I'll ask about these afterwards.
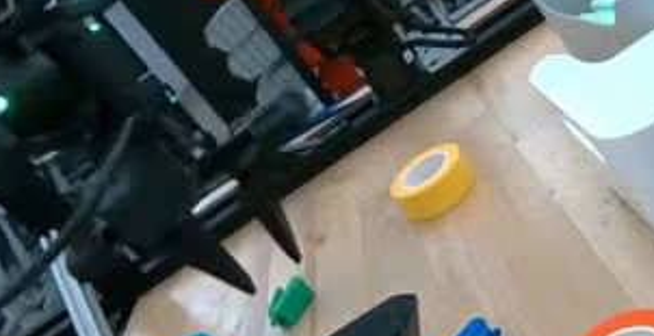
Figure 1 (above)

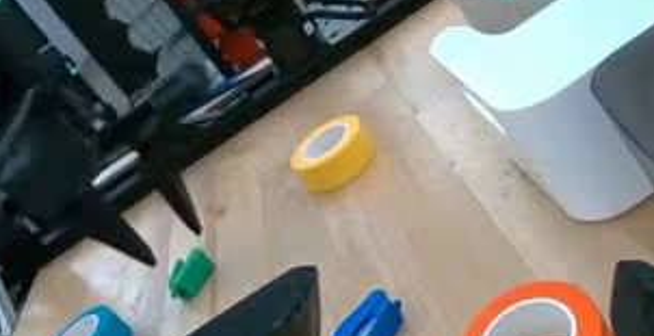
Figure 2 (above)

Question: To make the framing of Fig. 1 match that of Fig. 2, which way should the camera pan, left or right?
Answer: Right

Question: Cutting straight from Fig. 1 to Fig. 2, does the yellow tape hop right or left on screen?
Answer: Left

